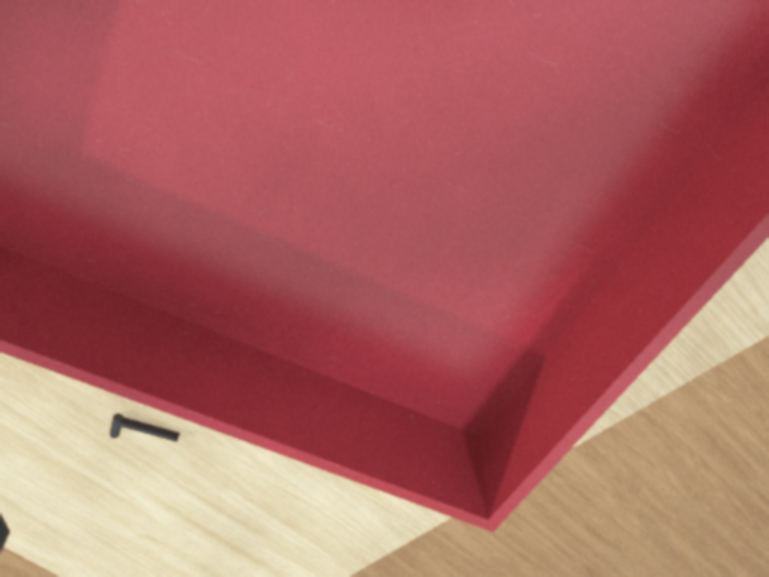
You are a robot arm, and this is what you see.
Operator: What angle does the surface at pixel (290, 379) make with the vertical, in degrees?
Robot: 0 deg.
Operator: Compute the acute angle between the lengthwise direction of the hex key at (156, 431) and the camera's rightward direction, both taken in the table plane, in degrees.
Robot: 20 deg.
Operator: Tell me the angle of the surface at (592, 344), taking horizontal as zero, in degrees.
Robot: 90 deg.
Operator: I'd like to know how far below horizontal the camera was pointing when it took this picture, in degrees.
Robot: 56 deg.
